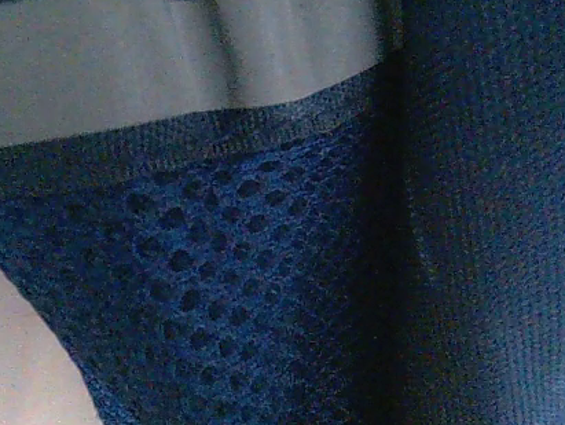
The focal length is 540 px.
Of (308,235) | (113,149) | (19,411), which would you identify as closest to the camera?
(113,149)

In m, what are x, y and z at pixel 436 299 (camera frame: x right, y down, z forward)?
(0.023, 0.013, 0.084)

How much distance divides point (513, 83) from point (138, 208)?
50mm

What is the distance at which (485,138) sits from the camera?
75mm

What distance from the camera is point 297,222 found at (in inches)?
3.09

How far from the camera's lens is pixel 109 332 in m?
0.064

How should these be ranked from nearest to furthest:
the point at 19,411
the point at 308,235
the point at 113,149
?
1. the point at 113,149
2. the point at 308,235
3. the point at 19,411

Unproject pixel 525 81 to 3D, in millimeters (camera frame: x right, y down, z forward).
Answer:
(31, -17, 73)

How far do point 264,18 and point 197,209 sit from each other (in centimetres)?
2.5

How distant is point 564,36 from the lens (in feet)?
0.232

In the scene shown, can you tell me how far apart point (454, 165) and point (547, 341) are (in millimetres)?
31

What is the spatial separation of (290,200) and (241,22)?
2.4 centimetres

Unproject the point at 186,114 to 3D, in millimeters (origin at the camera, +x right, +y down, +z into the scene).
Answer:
(-12, -12, 65)

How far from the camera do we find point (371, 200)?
89mm

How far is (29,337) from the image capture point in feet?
0.419

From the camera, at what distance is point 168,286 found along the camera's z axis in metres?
0.065

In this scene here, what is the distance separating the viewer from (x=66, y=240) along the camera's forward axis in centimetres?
6.1

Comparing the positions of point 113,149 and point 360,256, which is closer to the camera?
point 113,149

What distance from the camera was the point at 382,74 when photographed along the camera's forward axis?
3.28 inches

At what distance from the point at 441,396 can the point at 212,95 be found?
0.060 metres

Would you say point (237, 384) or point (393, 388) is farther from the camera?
point (393, 388)

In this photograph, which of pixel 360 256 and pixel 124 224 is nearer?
pixel 124 224

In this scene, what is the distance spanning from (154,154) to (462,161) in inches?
1.65
